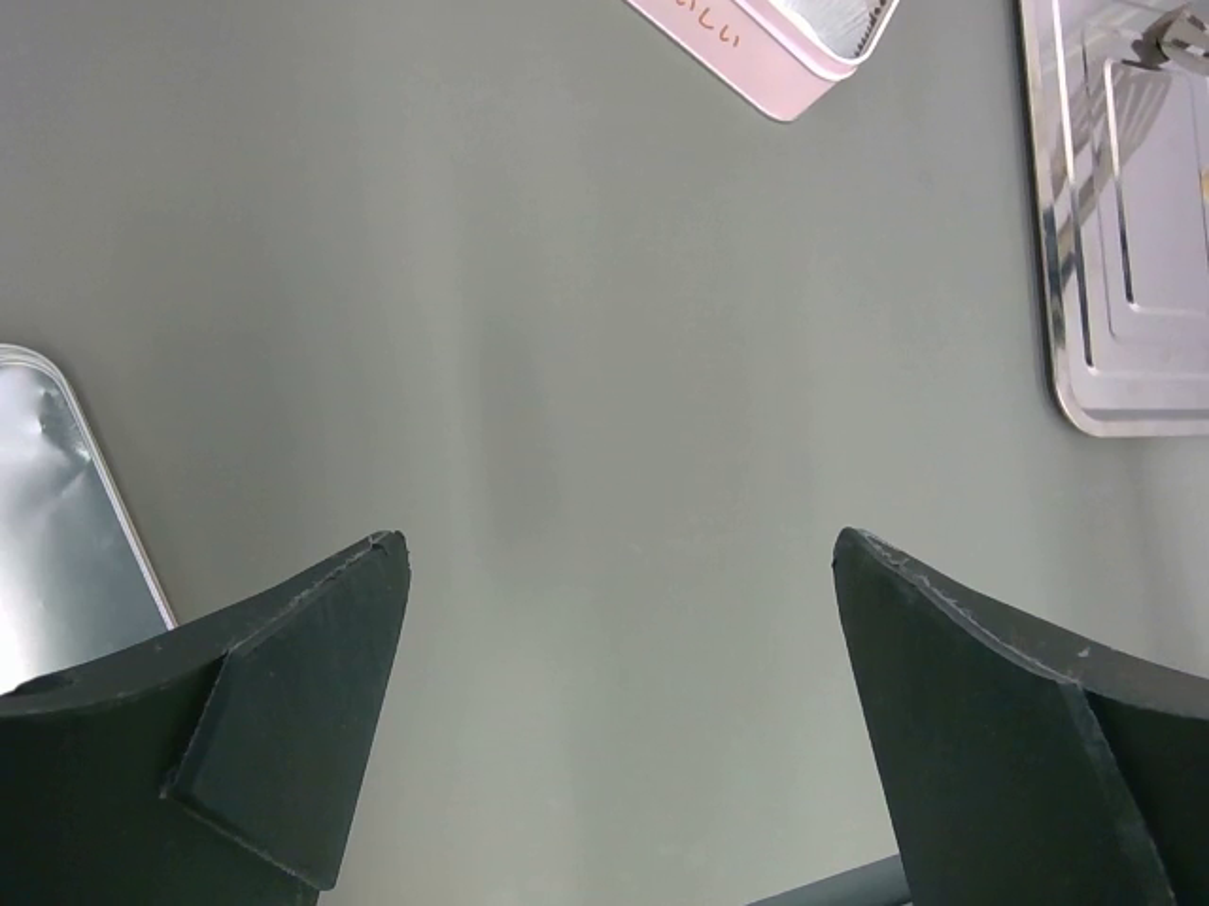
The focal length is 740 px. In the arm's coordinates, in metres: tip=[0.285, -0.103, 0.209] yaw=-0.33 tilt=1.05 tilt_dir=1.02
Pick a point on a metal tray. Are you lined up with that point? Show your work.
Metal tray: pixel (82, 595)
Spot straight below the gripper: (471, 552)
Gap right in the picture: about -0.144 m
Gap up in the picture: about -0.017 m
Picture right, in the arm's axes = (cos(yaw), sin(yaw)) = (cos(-0.33), sin(-0.33)) = (0.946, -0.324)
Picture up, in the arm's axes = (-sin(yaw), cos(yaw)) = (0.324, 0.946)
Move = gap right * picture right + gap up * picture up = -0.144 * (0.946, -0.324) + (-0.017) * (0.324, 0.946) = (-0.142, 0.031) m
New position = tip + move = (0.285, -0.103) + (-0.142, 0.031) = (0.143, -0.072) m
Length of the move = sqrt((-0.142)^2 + 0.031^2) = 0.145 m
Lined up (within 0.02 m)? 0.145 >= 0.02, so no
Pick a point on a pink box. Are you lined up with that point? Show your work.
Pink box: pixel (745, 38)
Spot straight below the gripper: (471, 552)
Gap right in the picture: about 0.121 m
Gap up in the picture: about 0.253 m
Picture right, in the arm's axes = (cos(yaw), sin(yaw)) = (cos(-0.33), sin(-0.33)) = (0.946, -0.324)
Picture up, in the arm's axes = (-sin(yaw), cos(yaw)) = (0.324, 0.946)
Move = gap right * picture right + gap up * picture up = 0.121 * (0.946, -0.324) + 0.253 * (0.324, 0.946) = (0.196, 0.200) m
New position = tip + move = (0.285, -0.103) + (0.196, 0.200) = (0.481, 0.097) m
Length of the move = sqrt(0.196^2 + 0.200^2) = 0.280 m
Lined up (within 0.02 m)? 0.280 >= 0.02, so no
